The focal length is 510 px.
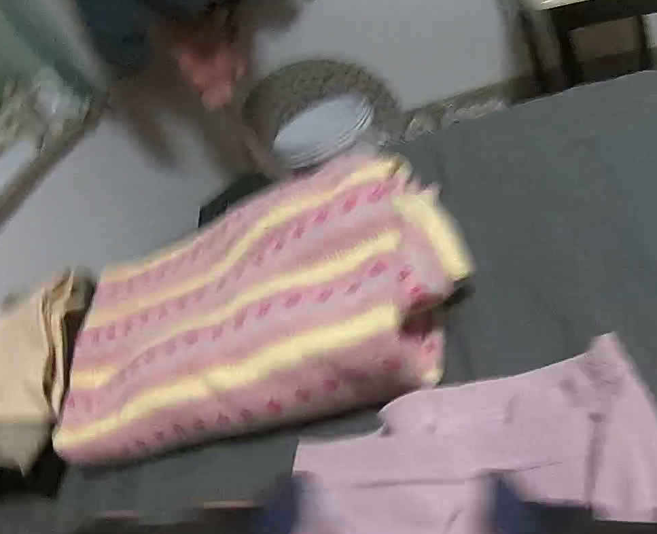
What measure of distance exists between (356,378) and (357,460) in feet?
0.118

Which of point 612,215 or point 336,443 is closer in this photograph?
point 336,443

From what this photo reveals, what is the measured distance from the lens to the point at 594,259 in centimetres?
23.0

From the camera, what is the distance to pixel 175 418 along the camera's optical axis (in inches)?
10.14

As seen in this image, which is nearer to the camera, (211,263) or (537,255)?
(537,255)

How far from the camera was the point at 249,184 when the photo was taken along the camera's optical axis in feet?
4.066

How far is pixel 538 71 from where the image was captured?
134.1cm

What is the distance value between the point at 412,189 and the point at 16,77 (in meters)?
1.135

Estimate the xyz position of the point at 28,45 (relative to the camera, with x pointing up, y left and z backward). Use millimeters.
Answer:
(562, 730, -977)

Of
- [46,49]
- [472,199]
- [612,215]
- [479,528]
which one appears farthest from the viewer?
[46,49]

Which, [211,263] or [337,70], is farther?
[337,70]

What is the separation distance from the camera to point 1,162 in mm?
885

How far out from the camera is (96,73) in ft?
3.725

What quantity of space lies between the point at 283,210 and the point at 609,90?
270mm

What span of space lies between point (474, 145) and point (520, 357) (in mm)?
196

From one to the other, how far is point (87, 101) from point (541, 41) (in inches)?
48.92

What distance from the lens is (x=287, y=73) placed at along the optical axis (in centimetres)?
146.8

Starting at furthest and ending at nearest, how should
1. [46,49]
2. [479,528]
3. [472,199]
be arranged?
[46,49], [472,199], [479,528]

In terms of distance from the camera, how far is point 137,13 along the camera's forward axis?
94.3cm

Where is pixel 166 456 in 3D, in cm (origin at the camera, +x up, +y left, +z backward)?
(-11.1, 10.3, -28.3)

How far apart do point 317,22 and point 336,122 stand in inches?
18.04

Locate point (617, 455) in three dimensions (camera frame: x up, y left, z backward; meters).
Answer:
(-0.066, -0.105, -0.152)

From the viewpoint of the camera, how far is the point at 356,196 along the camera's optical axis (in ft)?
0.870
